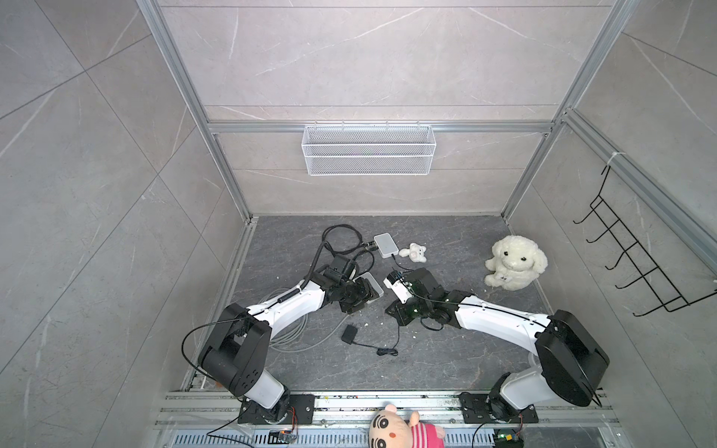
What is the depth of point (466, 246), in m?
1.13
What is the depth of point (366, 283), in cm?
80.3
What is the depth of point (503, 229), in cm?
120.1
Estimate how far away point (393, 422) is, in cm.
66.5
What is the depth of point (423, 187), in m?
1.16
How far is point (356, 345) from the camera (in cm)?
86.2
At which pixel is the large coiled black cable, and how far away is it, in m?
(332, 227), 1.187 m
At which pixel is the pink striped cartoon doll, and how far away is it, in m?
(391, 426), 0.659 m
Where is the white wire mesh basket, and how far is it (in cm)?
(368, 153), 96.3 cm
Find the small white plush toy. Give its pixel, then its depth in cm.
(415, 252), 105.2 cm
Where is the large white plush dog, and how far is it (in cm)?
(515, 264), 86.9 cm
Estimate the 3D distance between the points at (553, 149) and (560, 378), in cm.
86.1
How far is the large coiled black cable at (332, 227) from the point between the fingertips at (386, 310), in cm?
47.9
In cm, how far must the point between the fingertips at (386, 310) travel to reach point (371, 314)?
9.6
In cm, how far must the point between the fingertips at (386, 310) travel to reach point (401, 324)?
10.5
